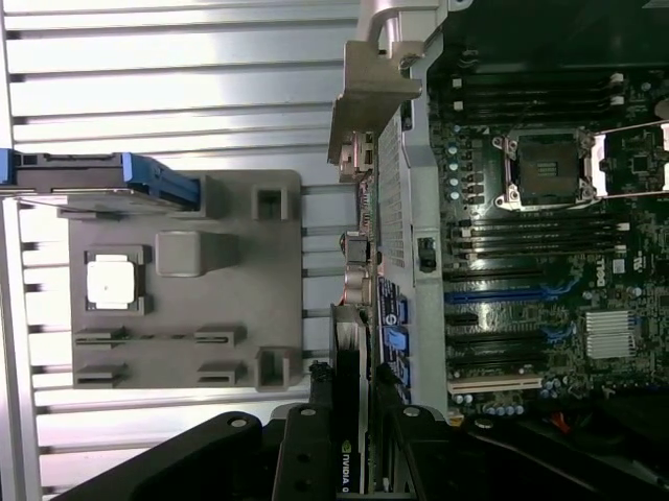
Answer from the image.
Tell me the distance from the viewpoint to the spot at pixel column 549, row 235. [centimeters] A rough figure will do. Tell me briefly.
The spot at pixel column 549, row 235 sits about 38 centimetres away.
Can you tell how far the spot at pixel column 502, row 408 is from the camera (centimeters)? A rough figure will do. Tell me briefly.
Looks like 38 centimetres.
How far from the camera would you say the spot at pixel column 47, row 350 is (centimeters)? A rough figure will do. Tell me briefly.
It's 40 centimetres away.
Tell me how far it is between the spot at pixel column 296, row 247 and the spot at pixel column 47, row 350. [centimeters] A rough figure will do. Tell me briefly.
About 26 centimetres, straight-line.
